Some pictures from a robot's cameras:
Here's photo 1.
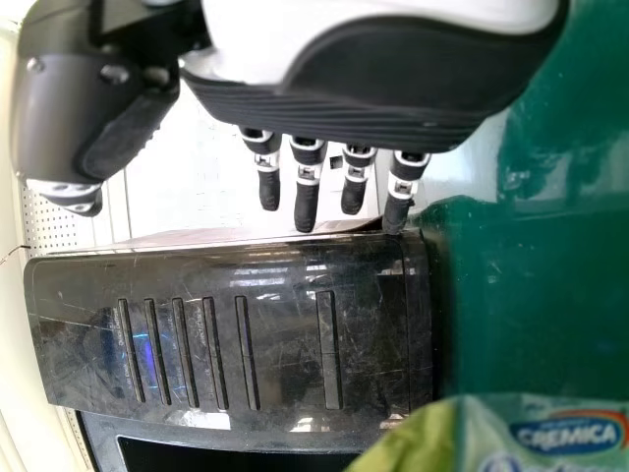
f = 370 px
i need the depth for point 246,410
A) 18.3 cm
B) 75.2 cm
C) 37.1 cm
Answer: A
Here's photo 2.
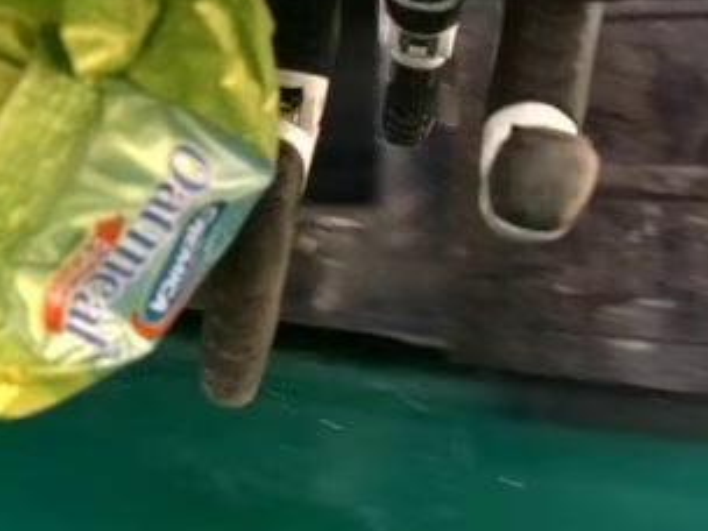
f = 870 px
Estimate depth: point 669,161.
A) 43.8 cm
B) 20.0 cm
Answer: B
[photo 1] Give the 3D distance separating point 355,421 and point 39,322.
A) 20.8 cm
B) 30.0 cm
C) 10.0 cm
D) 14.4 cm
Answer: A
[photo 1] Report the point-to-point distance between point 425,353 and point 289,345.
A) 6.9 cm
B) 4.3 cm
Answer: A
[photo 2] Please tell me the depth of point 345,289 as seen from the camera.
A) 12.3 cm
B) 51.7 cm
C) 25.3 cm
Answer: C
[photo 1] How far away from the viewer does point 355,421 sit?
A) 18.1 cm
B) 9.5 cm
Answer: A
